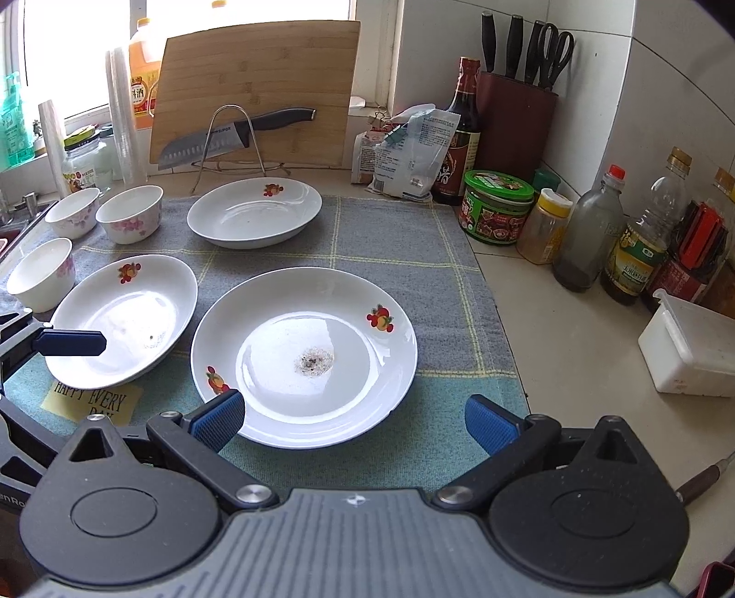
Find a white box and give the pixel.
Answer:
(694, 350)

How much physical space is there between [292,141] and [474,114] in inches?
10.82

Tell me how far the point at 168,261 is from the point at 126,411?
6.62 inches

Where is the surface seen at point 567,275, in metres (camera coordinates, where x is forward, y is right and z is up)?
(0.379, 0.273, 0.053)

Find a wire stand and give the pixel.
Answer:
[253,136]

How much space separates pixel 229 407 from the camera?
116 mm

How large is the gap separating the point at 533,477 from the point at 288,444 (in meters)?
0.175

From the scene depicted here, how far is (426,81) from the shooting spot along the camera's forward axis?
46.7 centimetres

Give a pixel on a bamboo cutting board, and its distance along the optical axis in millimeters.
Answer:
(257, 88), 430 millimeters

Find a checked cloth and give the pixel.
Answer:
(395, 239)

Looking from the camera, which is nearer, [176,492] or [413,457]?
[176,492]

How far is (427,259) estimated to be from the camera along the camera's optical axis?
40.2 centimetres

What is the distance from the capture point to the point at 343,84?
0.424m

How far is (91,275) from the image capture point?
0.986 feet

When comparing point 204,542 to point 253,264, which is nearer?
point 204,542

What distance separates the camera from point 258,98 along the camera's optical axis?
437 millimetres

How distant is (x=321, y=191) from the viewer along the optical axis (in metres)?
0.521

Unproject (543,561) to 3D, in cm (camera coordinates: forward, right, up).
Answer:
(3.4, 2.7, -3.5)

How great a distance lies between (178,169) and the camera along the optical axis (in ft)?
1.863

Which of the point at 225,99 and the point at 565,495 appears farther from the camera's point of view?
the point at 225,99

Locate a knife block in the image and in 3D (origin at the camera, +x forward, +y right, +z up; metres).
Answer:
(515, 120), at (0.411, 0.238, 0.293)

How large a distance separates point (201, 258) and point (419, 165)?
0.330 m
